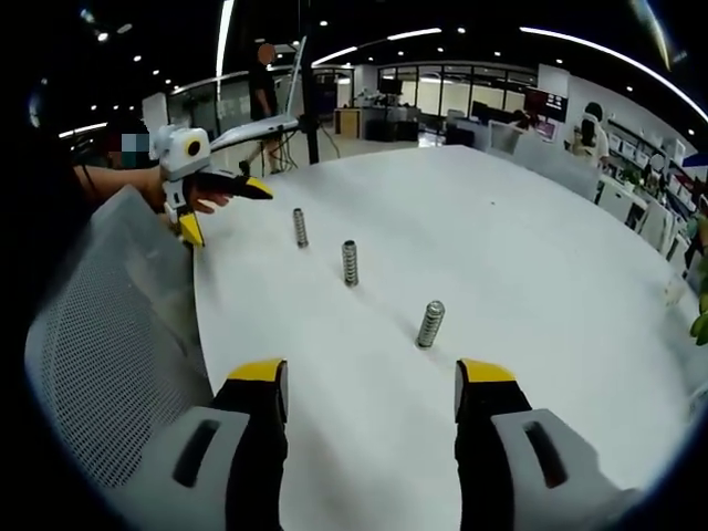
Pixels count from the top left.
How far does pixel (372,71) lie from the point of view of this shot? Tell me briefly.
Roughly 4.82 m.
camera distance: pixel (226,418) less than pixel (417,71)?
yes
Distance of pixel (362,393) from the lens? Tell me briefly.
I'd estimate 0.18 m.
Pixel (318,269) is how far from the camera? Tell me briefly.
Roughly 0.30 m from the viewpoint.
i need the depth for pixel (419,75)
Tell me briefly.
4.45 m or so.
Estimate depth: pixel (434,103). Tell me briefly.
It's about 4.64 m away.
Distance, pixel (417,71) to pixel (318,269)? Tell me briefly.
Straight line: 6.53 m.
